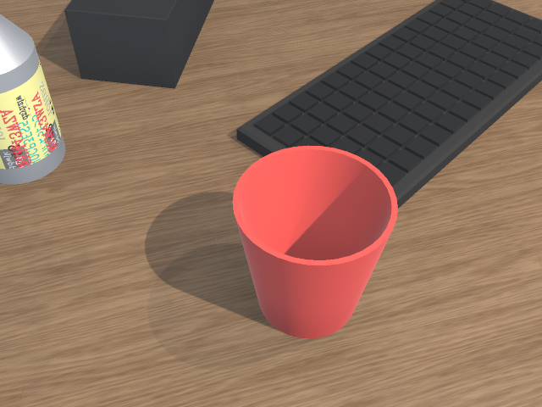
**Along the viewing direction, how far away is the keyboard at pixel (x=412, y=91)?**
Estimated at 0.497m.

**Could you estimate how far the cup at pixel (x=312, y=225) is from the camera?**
Maybe 0.382m.

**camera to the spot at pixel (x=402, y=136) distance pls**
The depth is 0.460m.

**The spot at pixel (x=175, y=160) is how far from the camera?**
About 0.465m.

